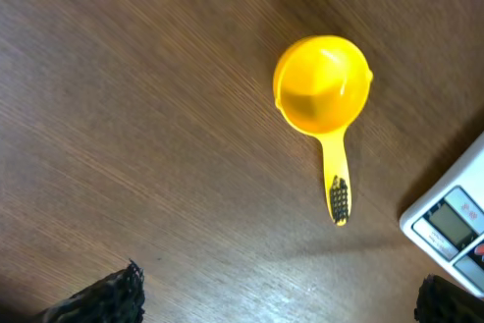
**Q: in the gripper frame, how should the end effector translate to align with the yellow scoop at (323, 75) (centimetres)?**
right by 2.8; up by 3.7

**how much distance between gripper fingers and the scale at (465, 222)
Use centimetres. Leave out the unit.**
25.9

**What's the approach-axis offset to the yellow scoop at (323, 75) from the fingertips (centimetres)? Leave out the unit.**
17.2

